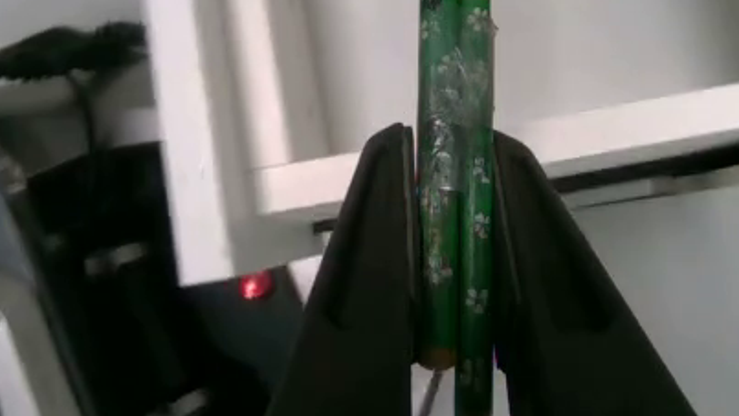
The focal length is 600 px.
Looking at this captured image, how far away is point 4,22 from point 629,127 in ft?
2.960

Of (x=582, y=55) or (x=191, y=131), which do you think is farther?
(x=582, y=55)

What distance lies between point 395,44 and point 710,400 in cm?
30.0

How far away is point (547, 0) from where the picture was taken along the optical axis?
0.395m

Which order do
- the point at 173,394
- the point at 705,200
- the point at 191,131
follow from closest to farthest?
the point at 191,131
the point at 705,200
the point at 173,394

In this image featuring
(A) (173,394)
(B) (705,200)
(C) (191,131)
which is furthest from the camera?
(A) (173,394)

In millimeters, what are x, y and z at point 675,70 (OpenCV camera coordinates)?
(206, -93, 389)

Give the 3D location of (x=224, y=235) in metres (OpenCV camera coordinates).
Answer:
(-0.051, 0.009, 0.218)

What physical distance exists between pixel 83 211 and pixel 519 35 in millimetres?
429

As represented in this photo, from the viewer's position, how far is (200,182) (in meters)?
0.221

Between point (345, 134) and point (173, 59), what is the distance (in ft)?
0.566

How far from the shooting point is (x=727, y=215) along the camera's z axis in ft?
1.007

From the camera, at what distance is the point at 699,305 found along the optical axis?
0.355m

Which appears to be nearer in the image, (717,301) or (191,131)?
(191,131)

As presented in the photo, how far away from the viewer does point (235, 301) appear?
1.720ft

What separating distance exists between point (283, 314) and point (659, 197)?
1.018ft

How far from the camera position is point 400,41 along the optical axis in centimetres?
38.9

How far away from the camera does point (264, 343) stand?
0.522 meters

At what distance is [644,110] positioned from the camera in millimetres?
232

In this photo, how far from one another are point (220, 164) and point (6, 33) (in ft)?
2.657

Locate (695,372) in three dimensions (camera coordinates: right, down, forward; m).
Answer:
(0.209, 0.105, 0.381)

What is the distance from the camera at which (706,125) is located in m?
0.231
